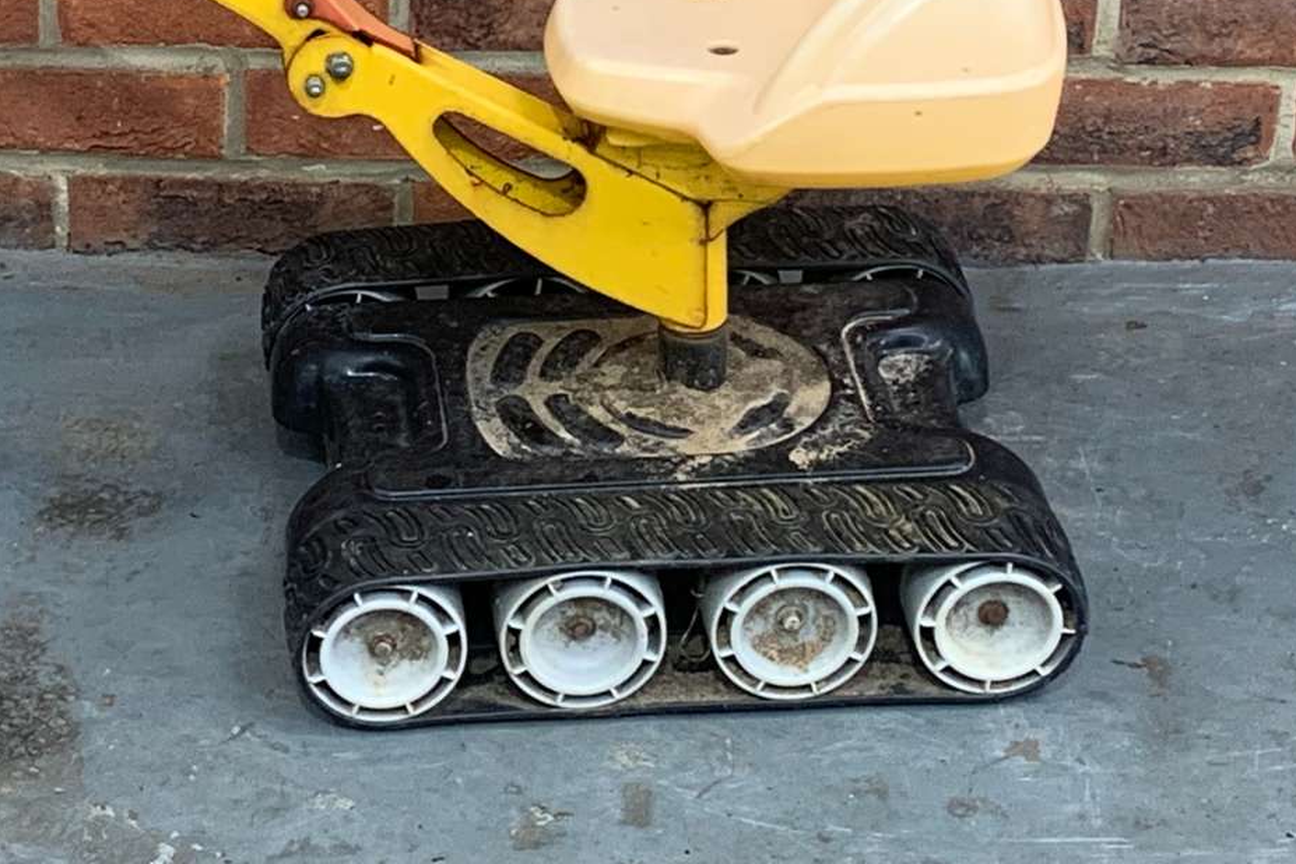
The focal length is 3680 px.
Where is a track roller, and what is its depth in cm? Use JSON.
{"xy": [790, 627], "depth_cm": 198.0}
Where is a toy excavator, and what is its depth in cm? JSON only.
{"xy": [603, 241], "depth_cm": 208.8}
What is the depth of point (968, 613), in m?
1.975
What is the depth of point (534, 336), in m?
2.172
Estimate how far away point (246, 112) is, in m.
2.441
